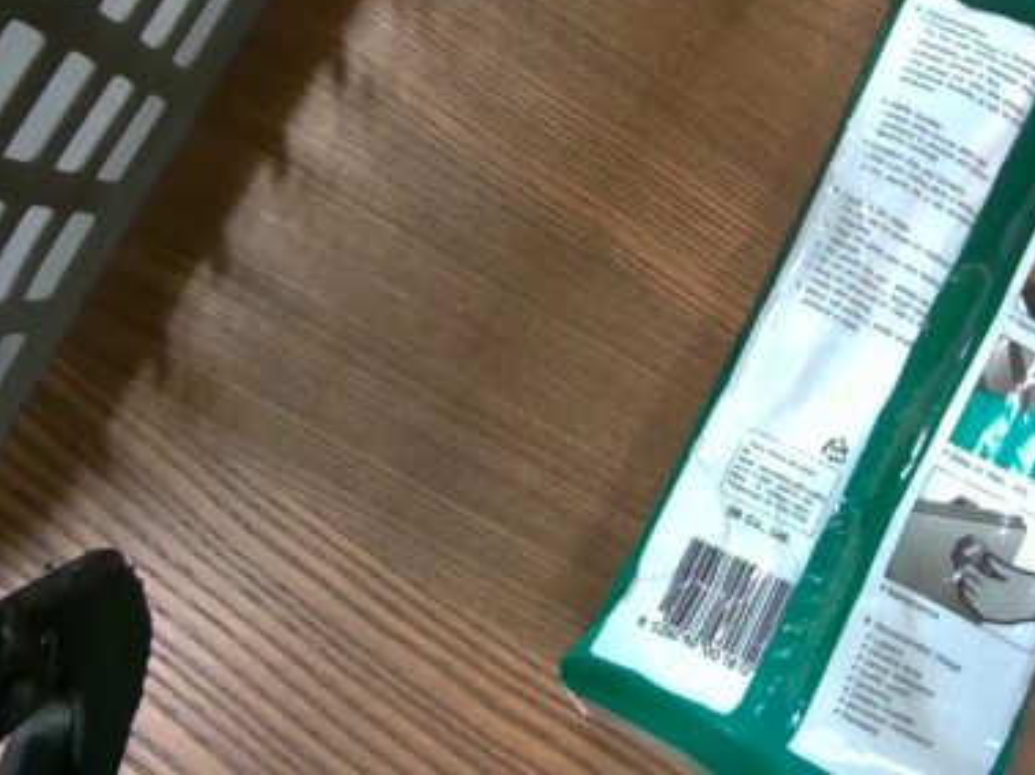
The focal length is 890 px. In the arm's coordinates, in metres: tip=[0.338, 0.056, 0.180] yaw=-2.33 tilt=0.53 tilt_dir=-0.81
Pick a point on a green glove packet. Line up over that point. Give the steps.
Green glove packet: pixel (970, 362)
Going straight down, the gripper lands at: (591, 434)
Gap right in the image: about 0.119 m
Gap up in the image: about 0.024 m
Image right, in the arm's axes = (cos(yaw), sin(yaw)) = (cos(-2.33), sin(-2.33)) = (-0.688, -0.725)
Image up, in the arm's axes = (-sin(yaw), cos(yaw)) = (0.725, -0.688)
Move = gap right * image right + gap up * image up = 0.119 * (-0.688, -0.725) + 0.024 * (0.725, -0.688) = (-0.064, -0.103) m
New position = tip + move = (0.338, 0.056) + (-0.064, -0.103) = (0.274, -0.047) m
Length of the move = sqrt((-0.064)^2 + (-0.103)^2) = 0.121 m
Already lined up (within 0.02 m)? 0.121 >= 0.02, so no
